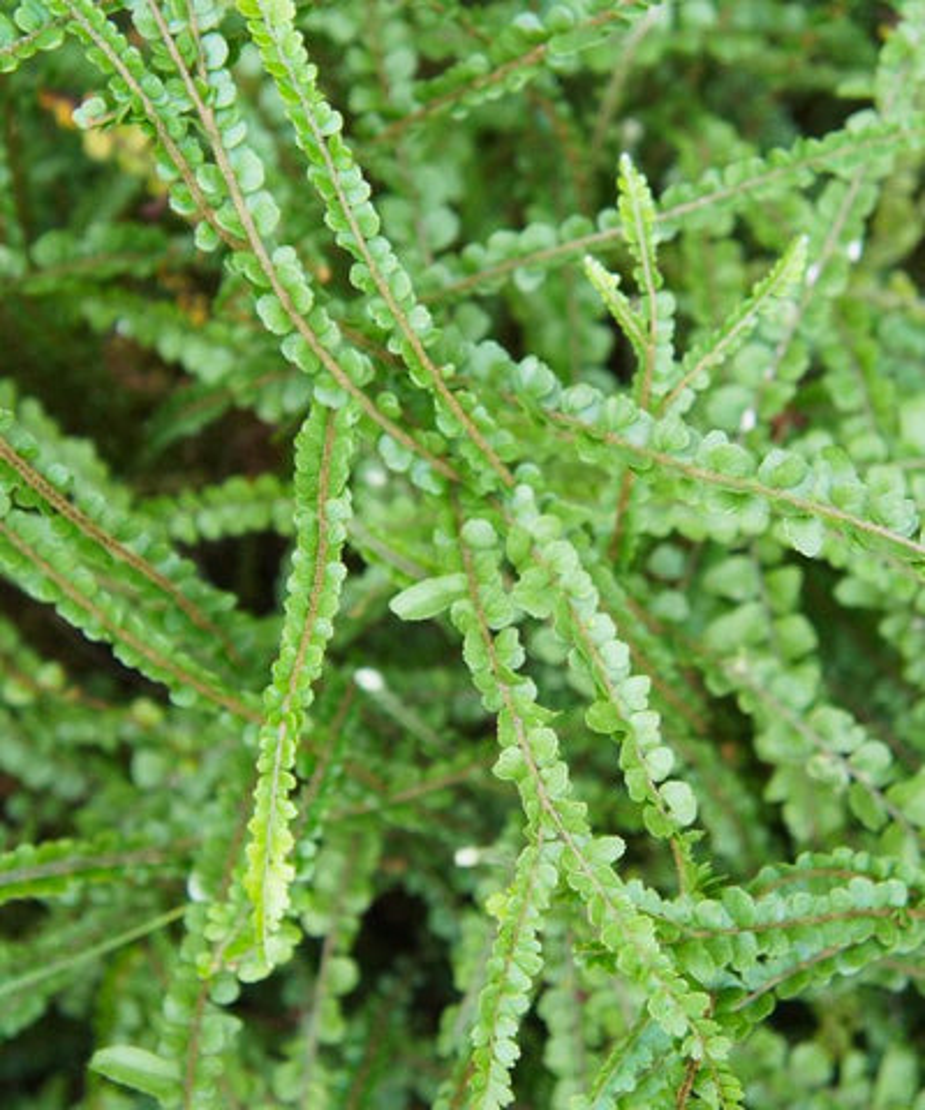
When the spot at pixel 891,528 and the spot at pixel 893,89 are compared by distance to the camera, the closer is the spot at pixel 891,528.
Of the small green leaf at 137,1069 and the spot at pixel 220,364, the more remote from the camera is the spot at pixel 220,364.
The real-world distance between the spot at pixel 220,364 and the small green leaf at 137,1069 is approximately 24.1 cm.
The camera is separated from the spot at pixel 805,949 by 50.1 cm.
